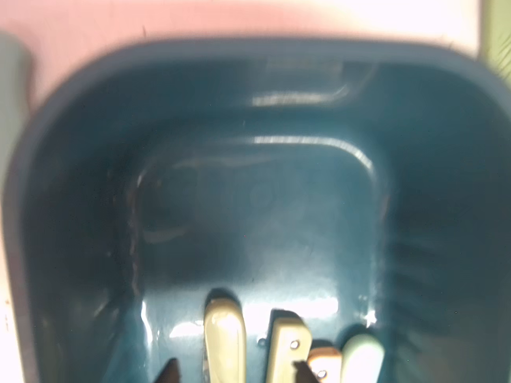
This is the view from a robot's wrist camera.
Prompt: Tell me the distance from the viewpoint to the beige fruit knife at (x=289, y=336). I need it in centimeters.
Response: 14.2 cm.

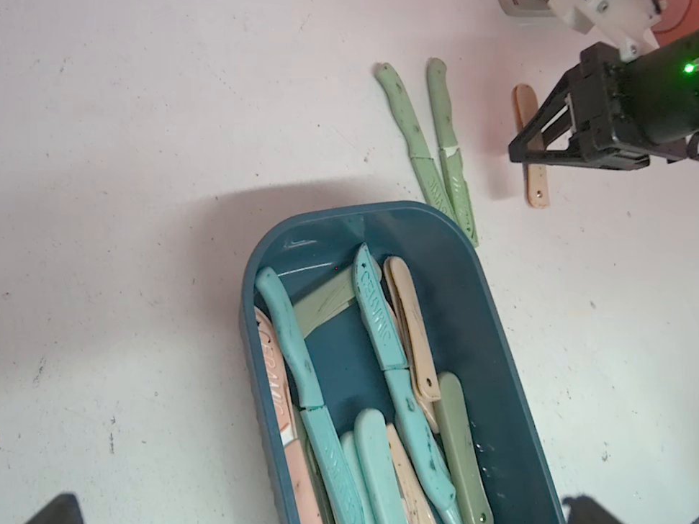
Prompt: Tell me the distance from the viewpoint to the green knife at (x=441, y=110). I need it in centimeters.
Response: 43.1 cm.

